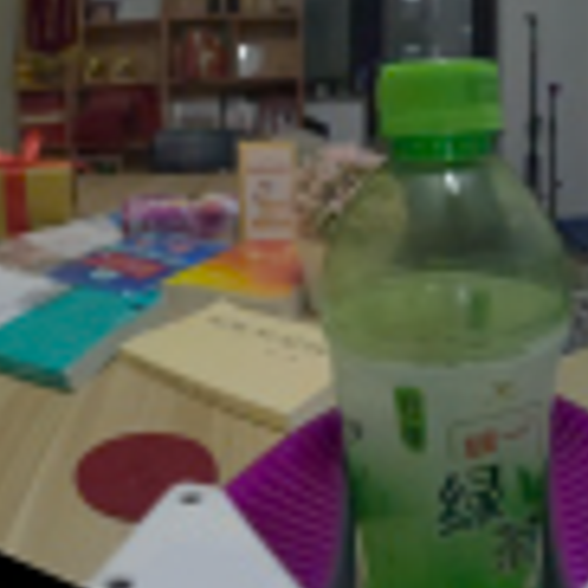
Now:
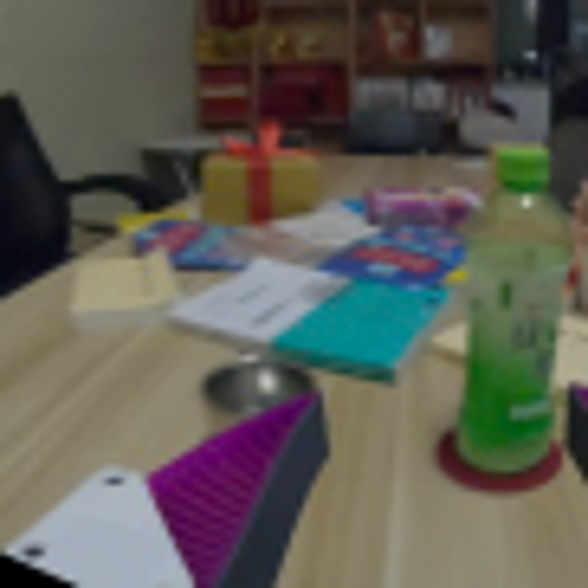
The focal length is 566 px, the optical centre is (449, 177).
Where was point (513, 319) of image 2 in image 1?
moved
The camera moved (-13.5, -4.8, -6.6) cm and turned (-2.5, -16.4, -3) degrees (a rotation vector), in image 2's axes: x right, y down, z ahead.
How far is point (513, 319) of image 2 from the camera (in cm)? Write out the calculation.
Match in image 1: it moved, so can't triangulate
Depth by eye ≈ 25.2 cm
